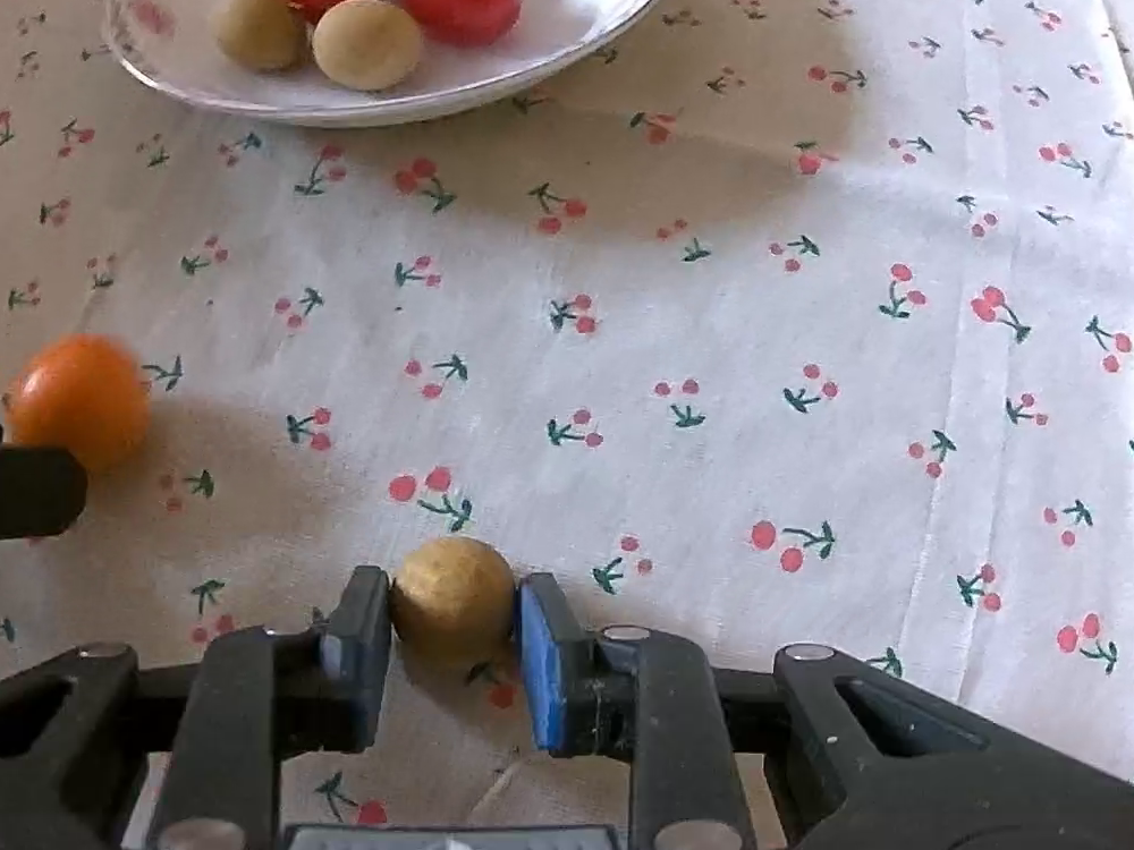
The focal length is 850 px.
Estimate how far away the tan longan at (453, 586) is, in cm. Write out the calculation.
Actual span ≈ 2.3 cm
Opposite edges: (453, 536), (453, 668)
Span in the image = 668 − 536 = 132 px
Distance = focal length × actual span ÷ span in the image = 850 × 2.3 ÷ 132 = 14.8 cm
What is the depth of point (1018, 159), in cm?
21.2
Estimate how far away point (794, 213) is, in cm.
21.1
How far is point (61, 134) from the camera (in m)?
0.254
